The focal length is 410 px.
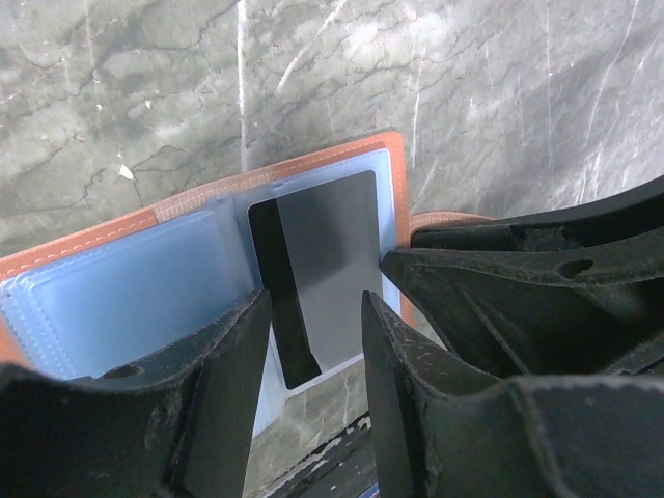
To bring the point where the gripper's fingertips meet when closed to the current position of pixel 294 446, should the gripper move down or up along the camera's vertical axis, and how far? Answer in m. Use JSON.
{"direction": "down", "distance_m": 0.078}

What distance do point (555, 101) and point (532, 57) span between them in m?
0.034

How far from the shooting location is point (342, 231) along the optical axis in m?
0.166

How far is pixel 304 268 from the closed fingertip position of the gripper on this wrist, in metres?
0.021

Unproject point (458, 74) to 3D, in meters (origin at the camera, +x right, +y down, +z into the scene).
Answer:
(0.055, -0.077, 0.174)

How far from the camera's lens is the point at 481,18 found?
6.71 inches

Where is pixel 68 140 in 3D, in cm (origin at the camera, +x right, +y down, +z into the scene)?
(-7.2, -3.0, 11.0)

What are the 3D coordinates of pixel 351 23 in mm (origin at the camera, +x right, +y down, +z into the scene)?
(7, -80, 141)

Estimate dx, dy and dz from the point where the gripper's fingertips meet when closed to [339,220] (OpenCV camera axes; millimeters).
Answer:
(2, -31, 15)

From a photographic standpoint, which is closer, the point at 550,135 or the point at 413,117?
the point at 413,117

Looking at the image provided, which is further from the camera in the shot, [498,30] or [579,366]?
[498,30]

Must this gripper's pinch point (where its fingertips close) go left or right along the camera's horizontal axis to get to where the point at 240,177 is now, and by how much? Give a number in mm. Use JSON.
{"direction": "left", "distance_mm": 32}

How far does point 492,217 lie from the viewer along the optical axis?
221 mm

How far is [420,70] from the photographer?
16.3cm

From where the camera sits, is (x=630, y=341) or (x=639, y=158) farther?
(x=639, y=158)

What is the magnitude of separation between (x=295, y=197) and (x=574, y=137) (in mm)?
186

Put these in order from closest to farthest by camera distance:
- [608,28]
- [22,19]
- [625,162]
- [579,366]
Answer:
[22,19], [579,366], [608,28], [625,162]

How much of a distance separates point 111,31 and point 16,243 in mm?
63

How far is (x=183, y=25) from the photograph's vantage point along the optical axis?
0.377 feet

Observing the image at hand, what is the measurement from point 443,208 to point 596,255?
3.61 inches

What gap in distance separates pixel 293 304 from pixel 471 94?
12.2 cm

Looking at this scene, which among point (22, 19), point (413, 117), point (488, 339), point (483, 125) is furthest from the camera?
point (483, 125)

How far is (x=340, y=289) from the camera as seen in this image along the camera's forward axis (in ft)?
0.580

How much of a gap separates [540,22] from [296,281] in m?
0.167

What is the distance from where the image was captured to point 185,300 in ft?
0.451

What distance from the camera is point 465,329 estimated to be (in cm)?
15.4

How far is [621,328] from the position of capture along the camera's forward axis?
0.364 feet
